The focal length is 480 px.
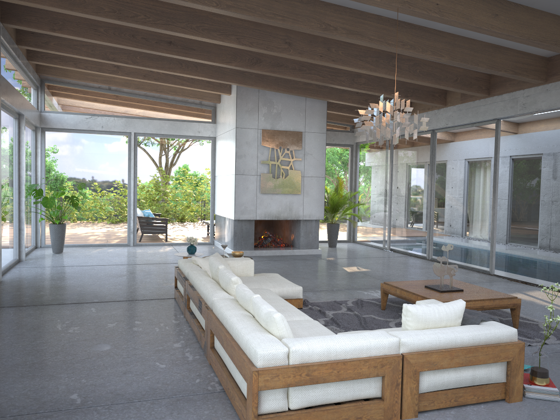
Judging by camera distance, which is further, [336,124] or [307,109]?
[336,124]

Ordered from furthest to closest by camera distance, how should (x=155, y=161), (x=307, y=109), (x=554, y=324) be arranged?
(x=155, y=161), (x=307, y=109), (x=554, y=324)

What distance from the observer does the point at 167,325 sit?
16.5 ft

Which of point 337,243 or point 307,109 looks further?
point 337,243

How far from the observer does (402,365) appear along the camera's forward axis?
307 cm

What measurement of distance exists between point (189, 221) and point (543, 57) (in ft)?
26.8

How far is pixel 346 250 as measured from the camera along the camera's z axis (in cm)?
1153

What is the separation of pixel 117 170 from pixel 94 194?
2.49ft

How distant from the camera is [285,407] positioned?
285 cm

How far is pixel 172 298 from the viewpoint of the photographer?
247 inches

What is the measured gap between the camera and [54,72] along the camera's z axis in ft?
33.8

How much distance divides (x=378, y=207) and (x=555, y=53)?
5.72 m

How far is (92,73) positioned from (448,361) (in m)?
9.85

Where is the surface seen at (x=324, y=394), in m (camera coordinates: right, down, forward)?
(0.26, 1.10, 2.91)

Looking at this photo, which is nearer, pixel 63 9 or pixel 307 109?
pixel 63 9

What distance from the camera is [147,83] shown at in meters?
10.9

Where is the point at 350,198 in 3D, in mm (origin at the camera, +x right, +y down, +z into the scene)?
(1783, -284, 12306)

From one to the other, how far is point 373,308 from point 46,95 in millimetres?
8829

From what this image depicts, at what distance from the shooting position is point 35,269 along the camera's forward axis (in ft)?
26.7

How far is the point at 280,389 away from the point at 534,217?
39.7 feet

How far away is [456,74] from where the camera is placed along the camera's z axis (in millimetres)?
8207

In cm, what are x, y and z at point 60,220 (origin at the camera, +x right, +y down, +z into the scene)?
(-454, 21, 1003)

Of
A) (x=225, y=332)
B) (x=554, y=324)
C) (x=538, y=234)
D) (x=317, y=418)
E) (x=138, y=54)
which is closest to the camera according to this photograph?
(x=317, y=418)
